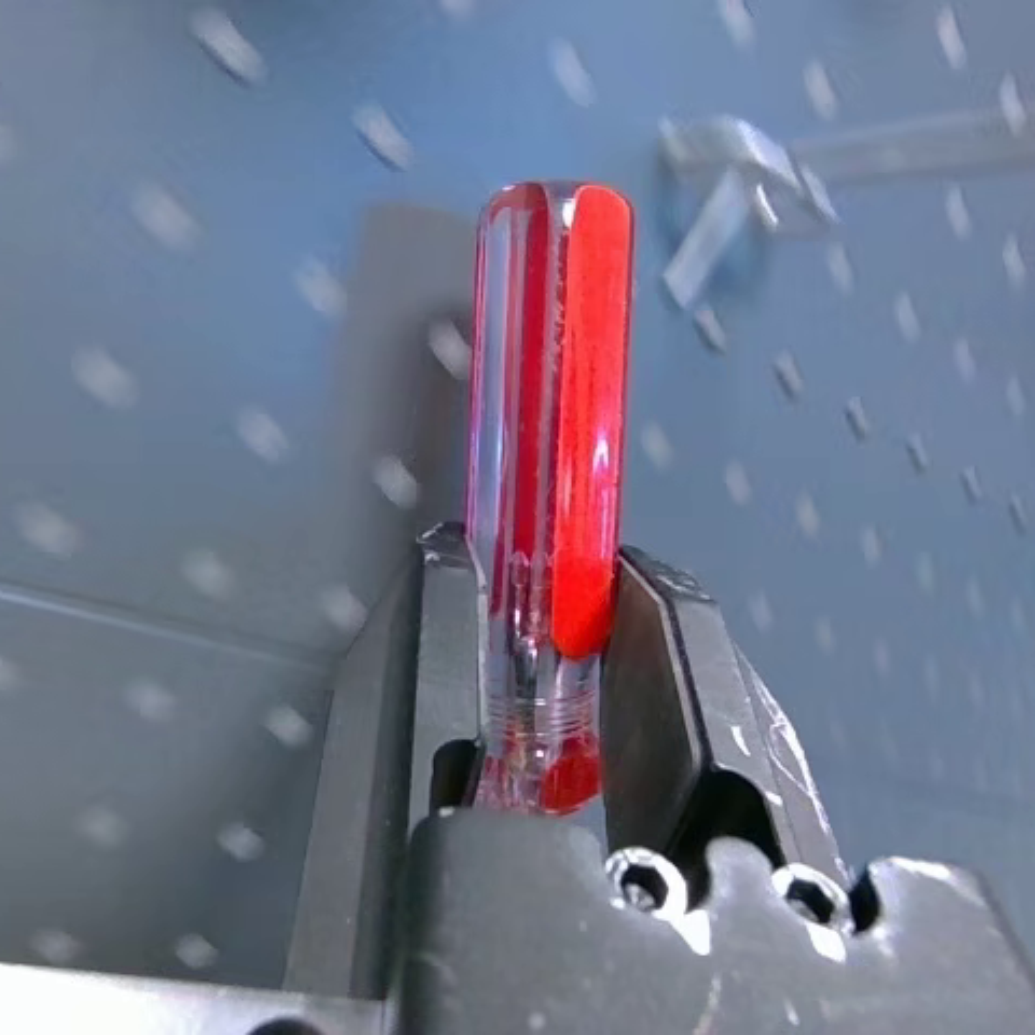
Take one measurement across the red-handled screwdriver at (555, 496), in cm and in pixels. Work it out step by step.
Actual span ≈ 2.0 cm
Edge pixels: (469, 492), (620, 500)
Span in the image = sqrt((620 - 469)^2 + (500 - 492)^2) = 151 px
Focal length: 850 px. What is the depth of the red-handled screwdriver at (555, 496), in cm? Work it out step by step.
Depth = focal length * actual span / span in the image = 850 * 2.0 / 151 = 11.3 cm
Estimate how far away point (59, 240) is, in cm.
11.5
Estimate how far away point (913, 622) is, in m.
0.208
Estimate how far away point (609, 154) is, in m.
0.145
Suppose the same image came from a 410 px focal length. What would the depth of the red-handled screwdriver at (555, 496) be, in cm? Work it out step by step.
Depth = focal length * actual span / span in the image = 410 * 2.0 / 151 = 5.4 cm
